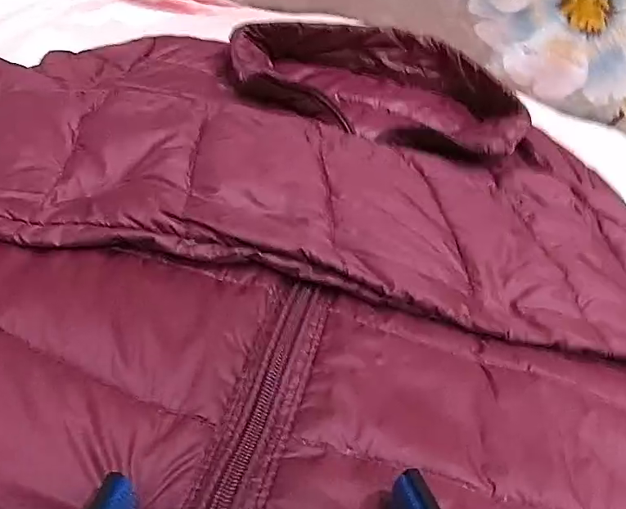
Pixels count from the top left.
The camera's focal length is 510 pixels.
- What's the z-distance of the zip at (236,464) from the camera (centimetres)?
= 11
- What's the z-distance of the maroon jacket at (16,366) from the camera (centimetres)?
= 12
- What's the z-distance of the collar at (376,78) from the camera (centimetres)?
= 41
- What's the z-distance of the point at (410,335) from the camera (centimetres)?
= 17
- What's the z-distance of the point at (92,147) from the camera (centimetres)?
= 24
